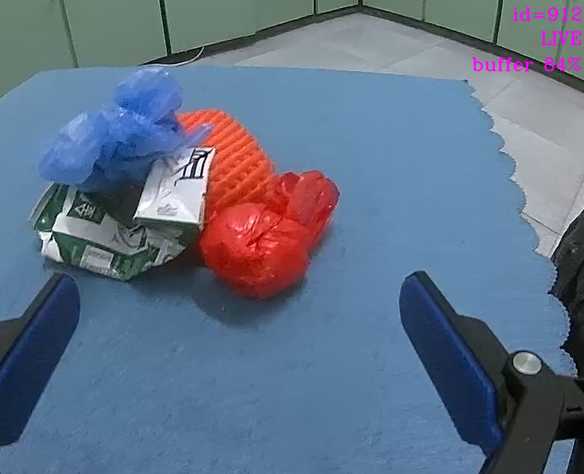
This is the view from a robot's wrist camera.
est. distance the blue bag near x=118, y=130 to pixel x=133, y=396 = 13.2 cm
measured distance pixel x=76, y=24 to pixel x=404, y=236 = 154.1 cm
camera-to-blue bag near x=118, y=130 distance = 18.8 cm
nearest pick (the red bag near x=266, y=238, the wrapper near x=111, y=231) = The red bag
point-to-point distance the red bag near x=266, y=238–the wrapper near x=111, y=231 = 10.7 cm
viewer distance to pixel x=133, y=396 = 18.0 cm
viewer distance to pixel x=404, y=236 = 25.7 cm
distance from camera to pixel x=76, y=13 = 122.3 cm
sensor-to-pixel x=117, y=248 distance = 23.9 cm
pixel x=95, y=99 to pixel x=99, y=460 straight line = 37.1 cm
